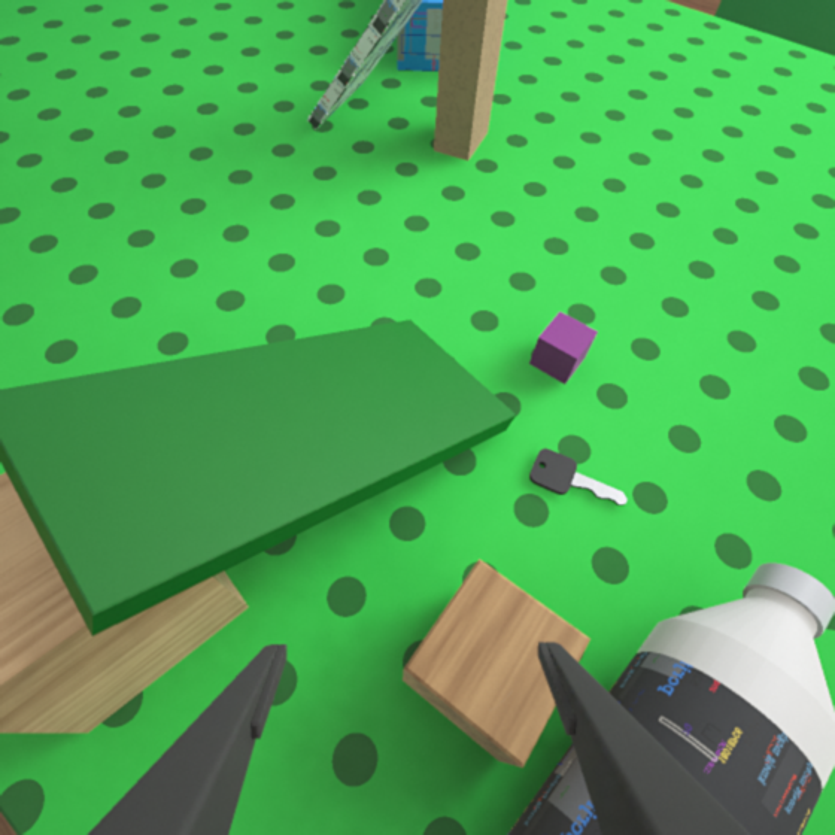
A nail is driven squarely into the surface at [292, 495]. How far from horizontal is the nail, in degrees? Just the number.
62

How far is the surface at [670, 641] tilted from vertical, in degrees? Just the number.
24

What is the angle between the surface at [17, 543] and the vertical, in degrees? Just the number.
90

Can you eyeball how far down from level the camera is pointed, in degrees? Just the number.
59

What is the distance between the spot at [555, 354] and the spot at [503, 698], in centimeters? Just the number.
18.8

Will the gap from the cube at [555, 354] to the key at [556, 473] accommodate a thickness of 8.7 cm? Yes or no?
no

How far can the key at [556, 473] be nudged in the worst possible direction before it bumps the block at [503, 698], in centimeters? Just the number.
6.8

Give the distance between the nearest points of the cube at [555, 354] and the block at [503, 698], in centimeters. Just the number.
13.8

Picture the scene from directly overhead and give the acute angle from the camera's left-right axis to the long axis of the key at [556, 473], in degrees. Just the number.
26

